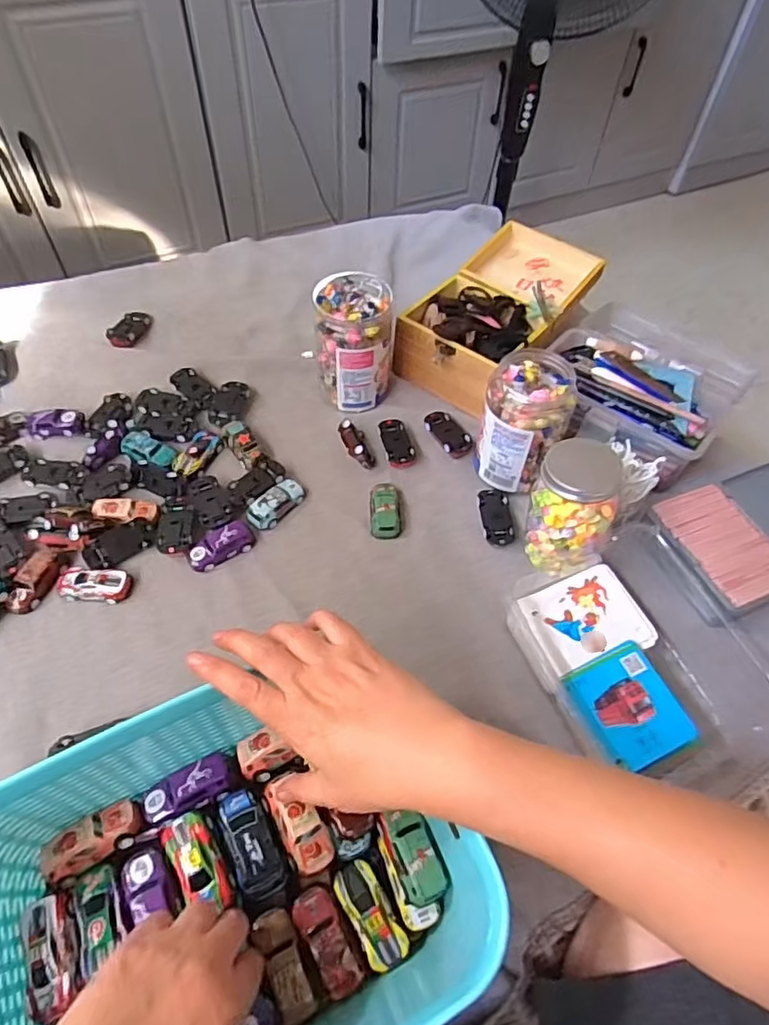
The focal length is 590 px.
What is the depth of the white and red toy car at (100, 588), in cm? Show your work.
Edge pixels: (57, 583), (134, 587)
True size ≈ 7.1 cm
Apparent size = √((134 − 57)² + (587 − 583)²) = 77 px
Distance from the camera = focal length × true size / apparent size = 590 × 7.1 / 77 = 54.4 cm
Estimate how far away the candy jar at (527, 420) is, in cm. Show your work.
Edge pixels: (545, 350), (494, 489)
True size ≈ 14.8 cm
Apparent size = √((545 − 494)² + (489 − 350)²) = 148 px
Distance from the camera = focal length × true size / apparent size = 590 × 14.8 / 148 = 59.0 cm
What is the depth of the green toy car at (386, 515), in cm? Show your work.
Edge pixels: (386, 483), (386, 540)
True size ≈ 5.8 cm
Apparent size = 540 − 483 = 57 px
Distance from the camera = focal length × true size / apparent size = 590 × 5.8 / 57 = 60.0 cm
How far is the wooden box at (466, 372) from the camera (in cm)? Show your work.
Edge pixels: (561, 240), (419, 388)
True size ≈ 25.3 cm
Apparent size = √((561 − 419)² + (388 − 240)²) = 205 px
Distance from the camera = focal length × true size / apparent size = 590 × 25.3 / 205 = 72.8 cm
